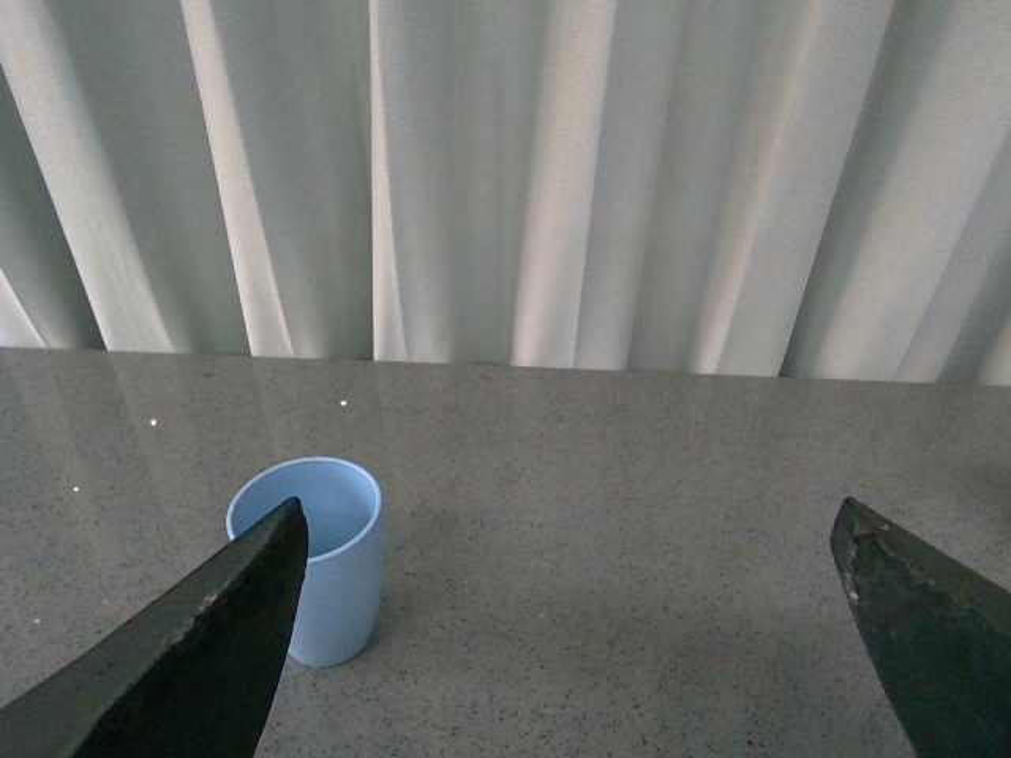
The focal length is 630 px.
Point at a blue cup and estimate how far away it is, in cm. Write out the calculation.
Pixel: (338, 493)
Edge pixels: (278, 464), (368, 635)
Apparent span = √((368 − 278)² + (635 − 464)²) = 193 px
True span ≈ 11.2 cm
Distance from the camera = focal length × true span / apparent span = 630 × 11.2 / 193 = 36.6 cm
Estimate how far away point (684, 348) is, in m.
0.693
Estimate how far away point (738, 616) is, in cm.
40.5
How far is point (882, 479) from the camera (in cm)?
53.0
